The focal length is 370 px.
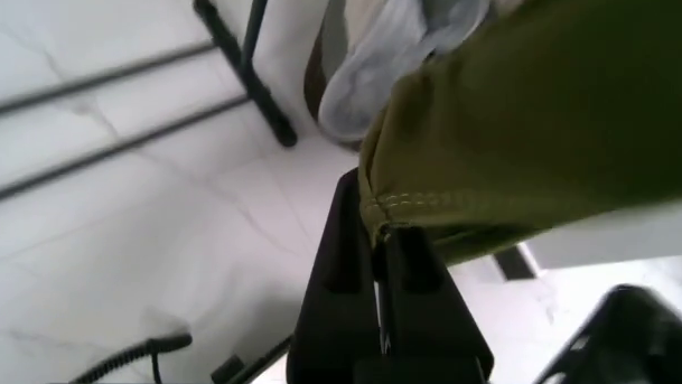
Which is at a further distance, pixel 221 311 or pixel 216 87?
pixel 216 87

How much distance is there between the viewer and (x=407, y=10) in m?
0.394

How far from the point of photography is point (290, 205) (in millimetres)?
773

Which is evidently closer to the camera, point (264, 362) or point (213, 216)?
point (264, 362)

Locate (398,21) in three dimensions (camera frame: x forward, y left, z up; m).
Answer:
(0.392, -0.063, 0.186)

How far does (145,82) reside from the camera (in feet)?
2.381

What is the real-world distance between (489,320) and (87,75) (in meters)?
1.032

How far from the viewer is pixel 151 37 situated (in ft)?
2.494

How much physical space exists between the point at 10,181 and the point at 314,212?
540 millimetres

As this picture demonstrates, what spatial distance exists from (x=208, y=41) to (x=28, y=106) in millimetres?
364

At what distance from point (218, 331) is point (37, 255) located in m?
0.323

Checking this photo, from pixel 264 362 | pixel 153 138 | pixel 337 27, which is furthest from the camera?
pixel 153 138

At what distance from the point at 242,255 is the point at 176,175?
20.4 cm

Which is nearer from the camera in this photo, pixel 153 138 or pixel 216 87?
pixel 153 138

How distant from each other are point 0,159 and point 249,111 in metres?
0.441

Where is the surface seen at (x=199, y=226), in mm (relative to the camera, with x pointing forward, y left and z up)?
(689, 270, -67)

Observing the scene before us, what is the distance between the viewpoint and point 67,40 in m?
0.693

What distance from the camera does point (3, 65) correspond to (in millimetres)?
640

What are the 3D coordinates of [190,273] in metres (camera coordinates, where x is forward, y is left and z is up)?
(0.660, 0.275, -0.151)

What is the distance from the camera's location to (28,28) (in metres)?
0.673

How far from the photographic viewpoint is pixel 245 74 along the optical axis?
779mm

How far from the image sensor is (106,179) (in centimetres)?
65.1

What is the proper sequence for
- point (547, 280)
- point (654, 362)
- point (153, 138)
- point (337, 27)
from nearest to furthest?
point (654, 362), point (337, 27), point (153, 138), point (547, 280)
